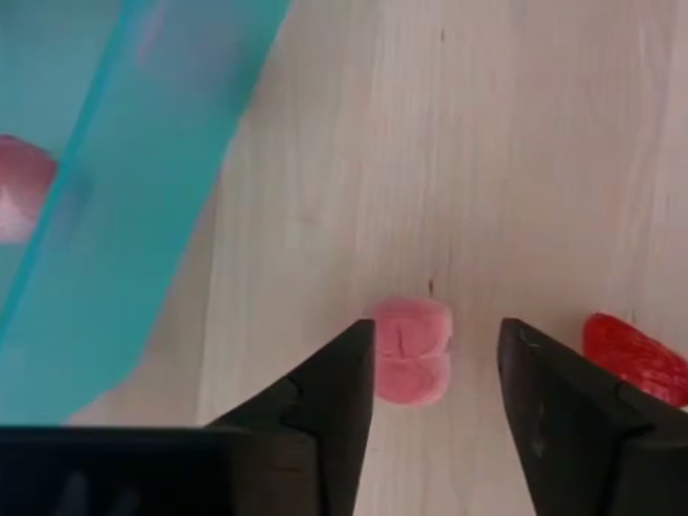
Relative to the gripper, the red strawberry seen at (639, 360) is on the right.
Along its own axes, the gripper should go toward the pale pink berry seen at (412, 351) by 0.006 meters to the left and 0.012 meters down.
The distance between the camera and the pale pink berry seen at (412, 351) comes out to 0.129 meters.
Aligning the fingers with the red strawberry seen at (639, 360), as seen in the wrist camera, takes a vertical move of 0.013 meters down.
